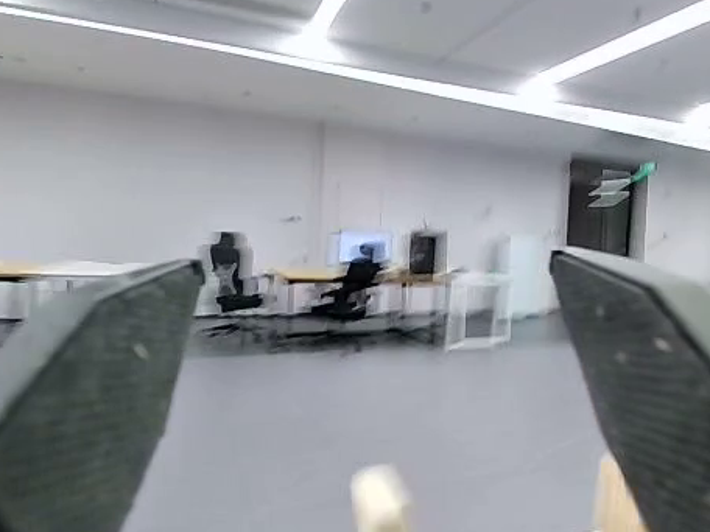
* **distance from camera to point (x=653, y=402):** 8.0 centimetres.
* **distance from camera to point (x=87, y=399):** 7.6 centimetres.
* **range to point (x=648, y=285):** 8.0 centimetres.
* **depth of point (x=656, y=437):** 8.0 centimetres.
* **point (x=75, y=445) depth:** 7.4 centimetres.
